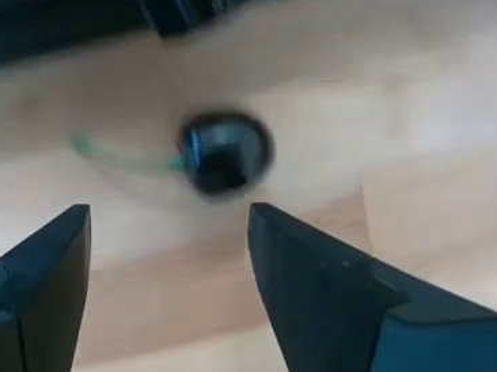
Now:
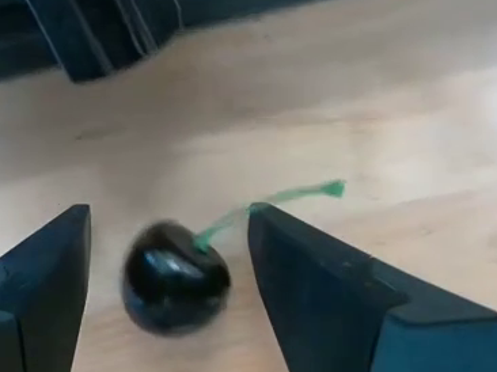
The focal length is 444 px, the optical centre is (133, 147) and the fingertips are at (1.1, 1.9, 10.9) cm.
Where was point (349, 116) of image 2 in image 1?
[381, 77]
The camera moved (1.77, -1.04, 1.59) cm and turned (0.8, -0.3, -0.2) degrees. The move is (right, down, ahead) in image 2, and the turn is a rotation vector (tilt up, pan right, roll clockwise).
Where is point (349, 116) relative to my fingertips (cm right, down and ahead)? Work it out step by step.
Same point in image 1: (381, 77)
Lens distortion: small
Corrected for the turn = (381, 77) rotated by (-0.8, 0.3, 0.2) degrees = (384, 84)
Shift in x = 384 - 349 = 35 px
Pixels from centre = 384 - 133 = 251 px
Depth = (focal length * move right - pixels from centre * move ahead) / shift = (444 * 1.77 - 251 * 1.59) / 35 = (785.88 - 399.09) / 35 = 386.79 / 35 = 11.1 cm
Right of the camera = (x - centre x) * depth / focal length = (349 - 133) * 11.1 / 444 = 5.4 cm
Down from the camera = (y - centre y) * depth / focal length = (116 - 147) * 11.1 / 444 = -0.8 cm
Offset = (right, down, depth) - fingertips = (5.4, -0.8, 11.1) - (1.1, 1.9, 10.9) = (4.3, -2.7, 0.2) cm
Between the fingers? no
